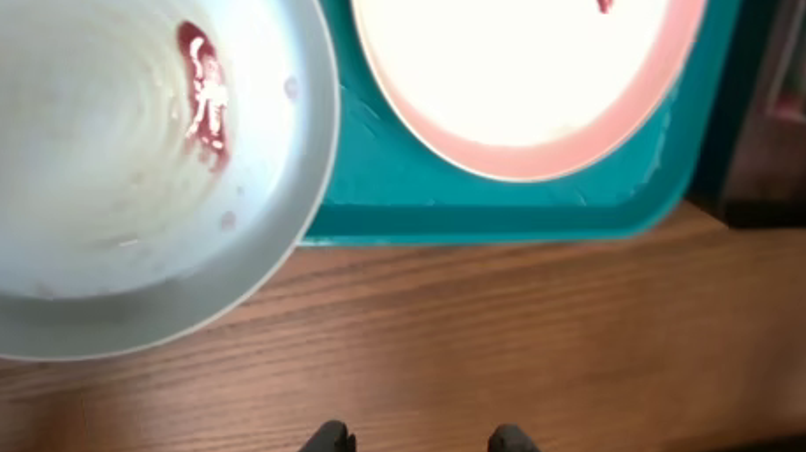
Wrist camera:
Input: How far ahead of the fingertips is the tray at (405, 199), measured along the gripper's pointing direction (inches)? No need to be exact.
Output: 8 inches.
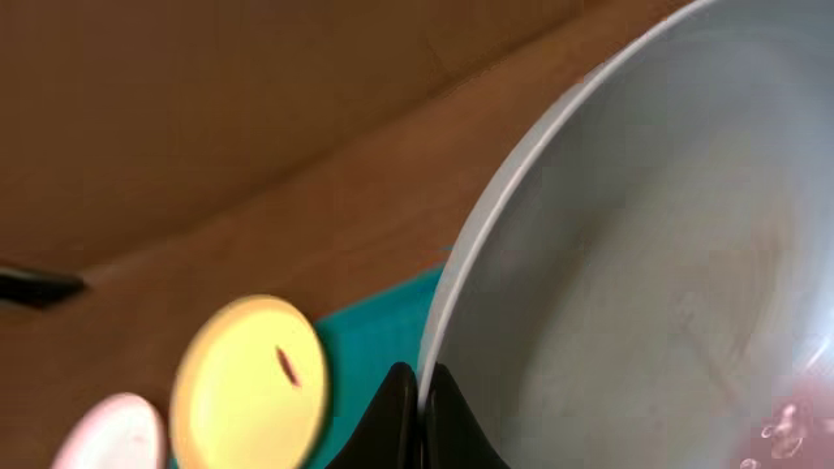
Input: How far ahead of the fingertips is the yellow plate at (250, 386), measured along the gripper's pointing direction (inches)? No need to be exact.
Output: 10 inches.
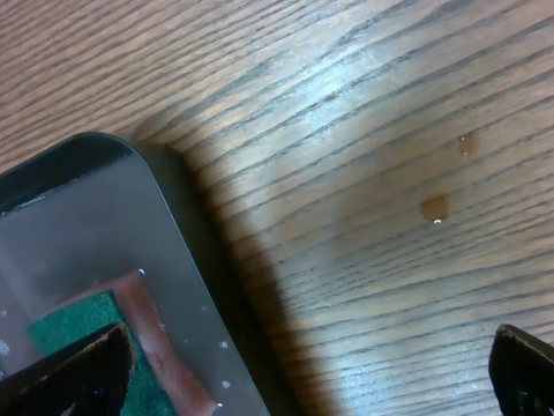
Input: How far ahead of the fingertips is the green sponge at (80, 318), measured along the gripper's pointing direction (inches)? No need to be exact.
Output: 4 inches.
